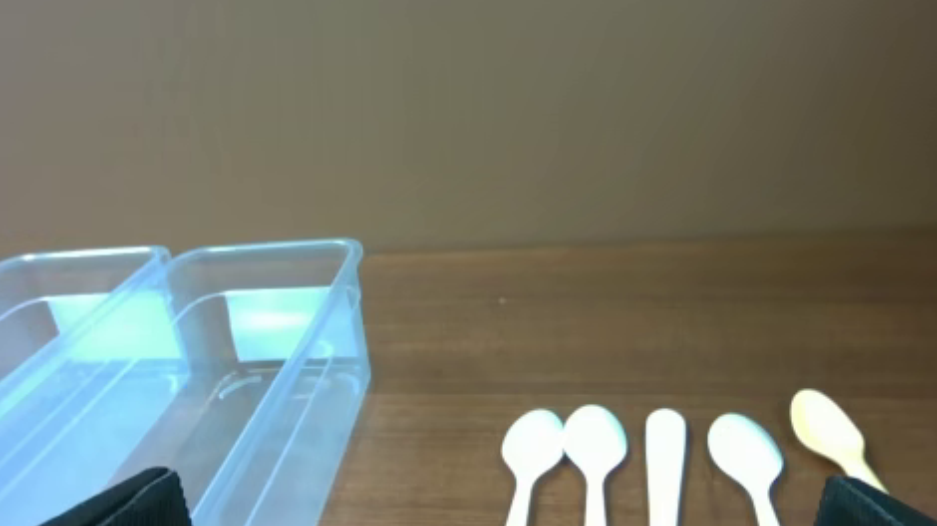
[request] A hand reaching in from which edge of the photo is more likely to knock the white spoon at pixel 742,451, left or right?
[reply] Right
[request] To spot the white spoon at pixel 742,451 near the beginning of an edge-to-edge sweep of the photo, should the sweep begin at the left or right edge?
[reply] Right
